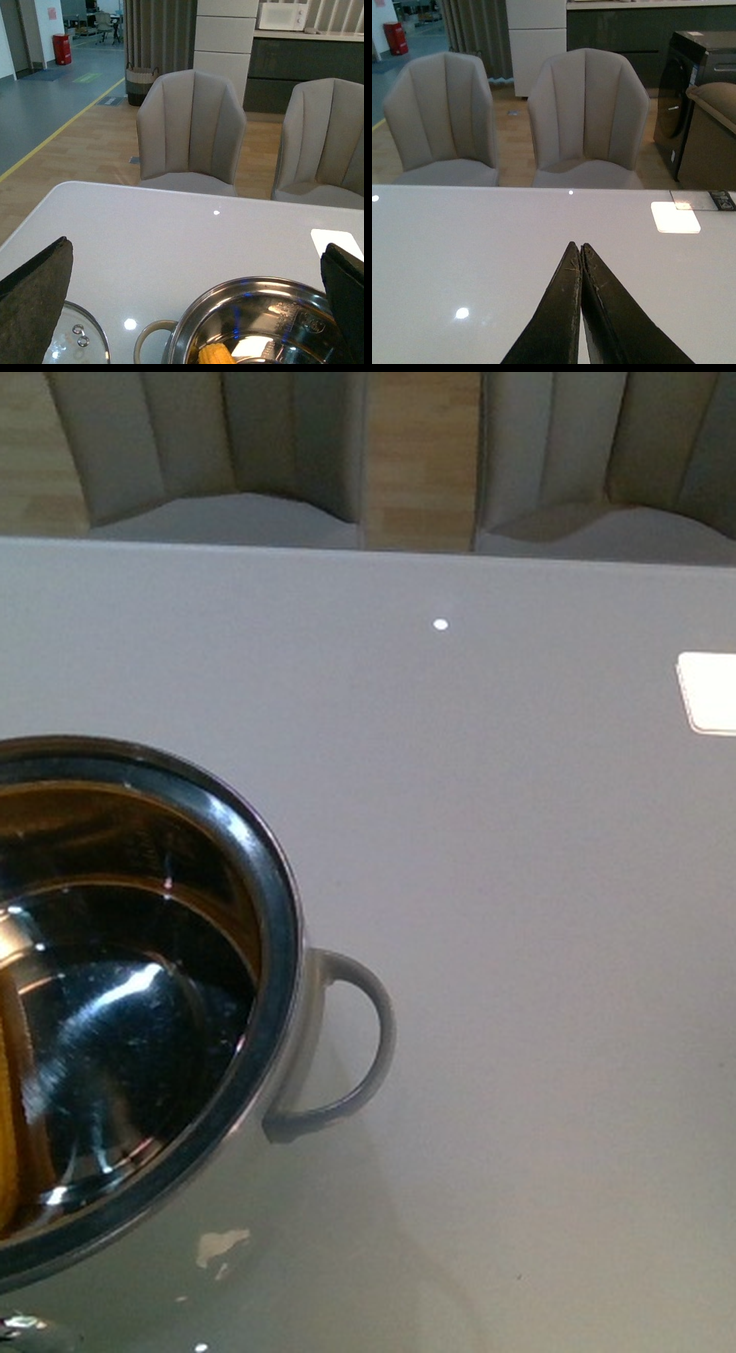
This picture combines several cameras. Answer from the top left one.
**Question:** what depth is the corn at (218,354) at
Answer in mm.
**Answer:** 347 mm

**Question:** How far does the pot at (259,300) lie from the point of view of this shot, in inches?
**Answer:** 14.5 in

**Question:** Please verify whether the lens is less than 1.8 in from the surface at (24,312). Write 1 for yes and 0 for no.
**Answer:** 0

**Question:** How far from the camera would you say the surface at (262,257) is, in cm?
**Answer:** 61.7 cm

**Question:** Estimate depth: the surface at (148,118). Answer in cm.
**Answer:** 133.8 cm

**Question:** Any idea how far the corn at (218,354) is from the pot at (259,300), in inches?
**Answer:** 3.1 in

